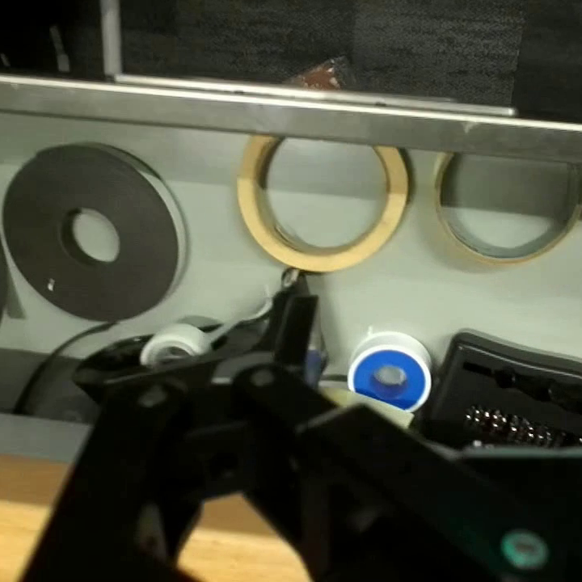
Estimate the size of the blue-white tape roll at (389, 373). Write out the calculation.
True size ≈ 5.5 cm
Edge pixels: (353, 353), (431, 381)
Size in the image = √((431 − 353)² + (381 − 353)²) = 83 px
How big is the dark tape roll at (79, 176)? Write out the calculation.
True size ≈ 11.8 cm
Edge pixels: (53, 148), (128, 317)
Size in the image = √((128 − 53)² + (317 − 148)²) = 185 px
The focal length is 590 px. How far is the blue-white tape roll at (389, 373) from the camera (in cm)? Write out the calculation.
Depth = focal length × true size ÷ size in the image = 590 × 5.5 ÷ 83 = 39.1 cm
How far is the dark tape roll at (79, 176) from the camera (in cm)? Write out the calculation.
Depth = focal length × true size ÷ size in the image = 590 × 11.8 ÷ 185 = 37.6 cm
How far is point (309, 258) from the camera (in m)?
0.389
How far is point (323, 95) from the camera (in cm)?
32.2
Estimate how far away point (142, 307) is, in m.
0.406
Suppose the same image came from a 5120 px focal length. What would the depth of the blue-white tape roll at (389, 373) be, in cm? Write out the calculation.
Depth = focal length × true size ÷ size in the image = 5120 × 5.5 ÷ 83 = 339.3 cm
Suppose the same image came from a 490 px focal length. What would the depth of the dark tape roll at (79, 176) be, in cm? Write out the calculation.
Depth = focal length × true size ÷ size in the image = 490 × 11.8 ÷ 185 = 31.3 cm
